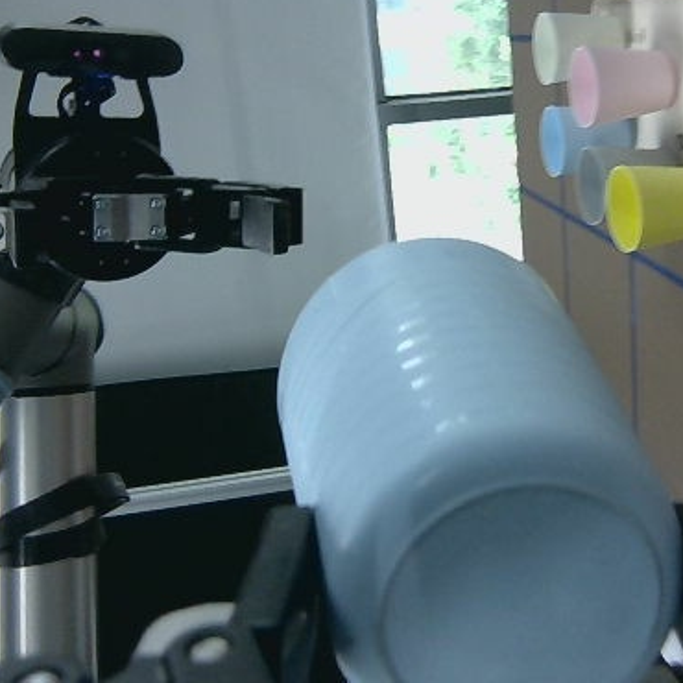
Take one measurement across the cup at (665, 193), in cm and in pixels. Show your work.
True span: about 6.6 cm
Edges: (665, 167), (665, 242)
Span in pixels = 242 - 167 = 75 px
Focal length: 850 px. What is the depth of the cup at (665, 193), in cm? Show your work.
Distance = focal length * true span / span in pixels = 850 * 6.6 / 75 = 74.8 cm
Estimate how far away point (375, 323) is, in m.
0.163
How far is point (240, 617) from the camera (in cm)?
11.6
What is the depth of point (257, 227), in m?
0.367
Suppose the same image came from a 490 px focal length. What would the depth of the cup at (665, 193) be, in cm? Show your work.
Distance = focal length * true span / span in pixels = 490 * 6.6 / 75 = 43.1 cm
